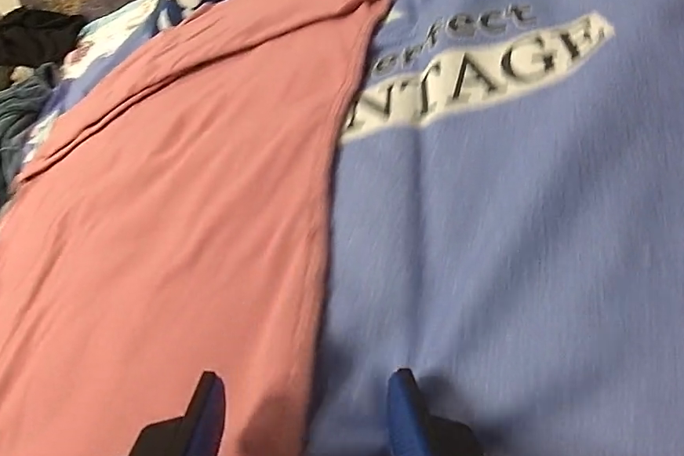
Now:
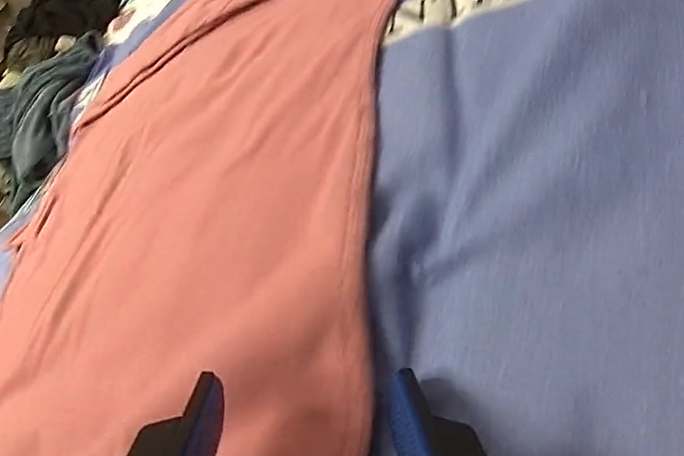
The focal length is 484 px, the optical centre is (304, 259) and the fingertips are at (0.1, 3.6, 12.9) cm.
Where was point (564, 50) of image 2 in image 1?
[555, 185]
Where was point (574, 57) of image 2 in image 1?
[567, 200]
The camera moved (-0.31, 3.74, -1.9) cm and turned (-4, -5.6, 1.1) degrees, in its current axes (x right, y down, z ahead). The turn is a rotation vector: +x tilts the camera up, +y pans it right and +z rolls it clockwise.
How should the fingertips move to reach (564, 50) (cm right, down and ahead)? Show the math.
Same point in image 1: (555, 185)
Lens distortion: too large to triangulate
Estimated depth ≈ 14.3 cm
Right of the camera ≈ 9.3 cm
Down from the camera ≈ -7.5 cm
From the fingertips = (right, down, depth) - fingertips = (9.3, -7.5, 14.3) - (0.1, 3.6, 12.9) = (9.2, -11.1, 1.4) cm
Is that point where the fingertips would close? no
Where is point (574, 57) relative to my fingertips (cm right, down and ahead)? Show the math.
Same point in image 1: (567, 200)
Lens distortion: too large to triangulate
Estimated depth ≈ 13.9 cm
Right of the camera ≈ 9.4 cm
Down from the camera ≈ -7.0 cm
From the fingertips = (right, down, depth) - fingertips = (9.4, -7.0, 13.9) - (0.1, 3.6, 12.9) = (9.3, -10.6, 1.0) cm
Is that point where the fingertips would close? no
